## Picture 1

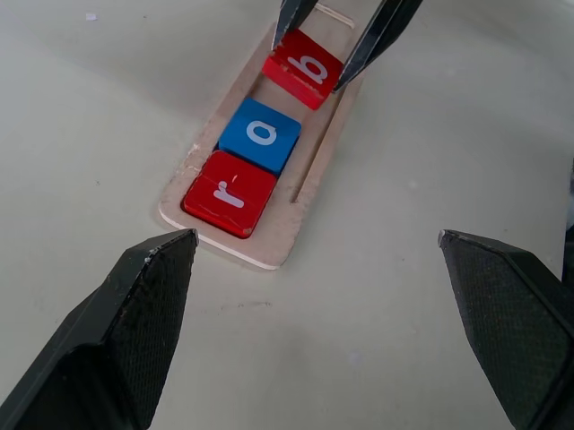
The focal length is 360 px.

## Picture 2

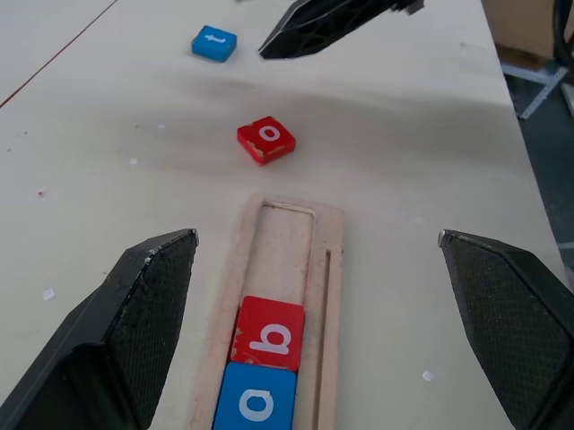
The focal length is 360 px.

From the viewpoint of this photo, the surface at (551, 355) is 6.1 centimeters away.
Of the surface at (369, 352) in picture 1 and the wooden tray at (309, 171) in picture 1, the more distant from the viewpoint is the wooden tray at (309, 171) in picture 1.
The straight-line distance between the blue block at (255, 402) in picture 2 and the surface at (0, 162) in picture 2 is 19.0 centimeters.
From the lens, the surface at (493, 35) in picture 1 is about 25.3 centimeters away.
